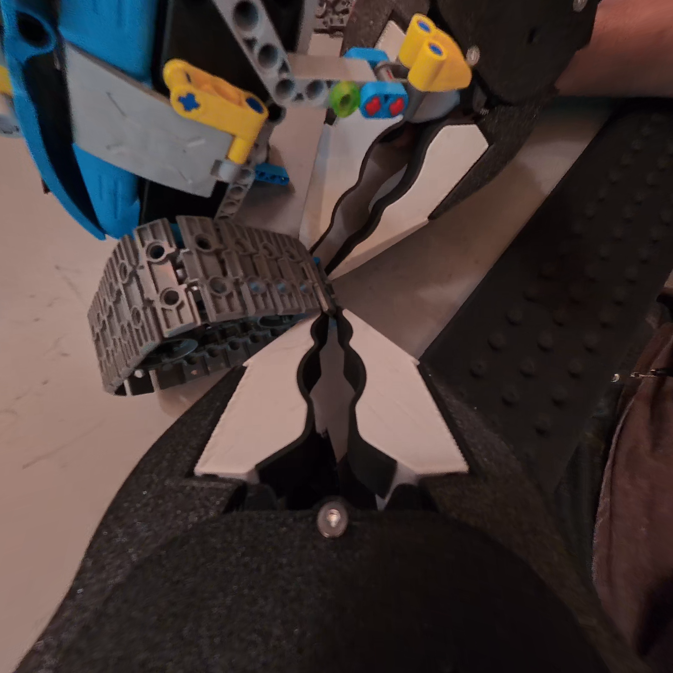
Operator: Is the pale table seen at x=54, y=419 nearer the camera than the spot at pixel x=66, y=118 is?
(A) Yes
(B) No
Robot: (B) No
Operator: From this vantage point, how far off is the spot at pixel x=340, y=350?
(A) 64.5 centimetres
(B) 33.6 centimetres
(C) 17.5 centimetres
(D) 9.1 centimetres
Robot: (C) 17.5 centimetres
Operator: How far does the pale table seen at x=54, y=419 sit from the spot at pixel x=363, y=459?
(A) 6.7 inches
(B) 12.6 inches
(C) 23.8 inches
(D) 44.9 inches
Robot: (A) 6.7 inches
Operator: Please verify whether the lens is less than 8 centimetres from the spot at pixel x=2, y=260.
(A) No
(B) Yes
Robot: (A) No
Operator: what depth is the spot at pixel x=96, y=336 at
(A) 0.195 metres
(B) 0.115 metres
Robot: (B) 0.115 metres
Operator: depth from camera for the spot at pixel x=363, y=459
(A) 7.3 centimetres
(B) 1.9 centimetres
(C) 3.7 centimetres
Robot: (A) 7.3 centimetres
